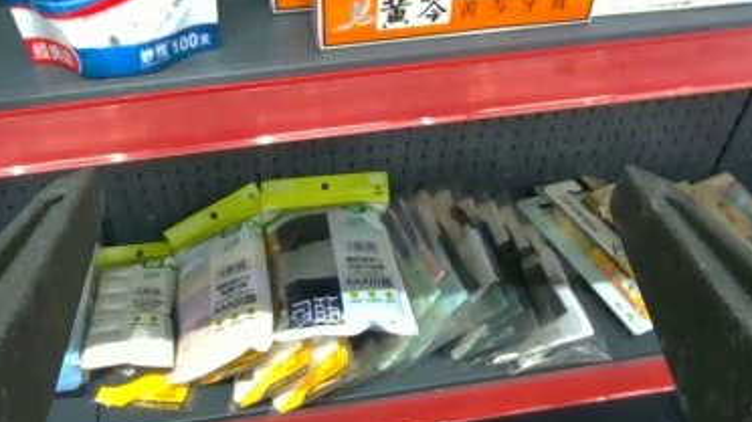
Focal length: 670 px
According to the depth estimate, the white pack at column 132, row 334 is 71.2 cm from the camera.
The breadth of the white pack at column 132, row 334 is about 8.7 cm.
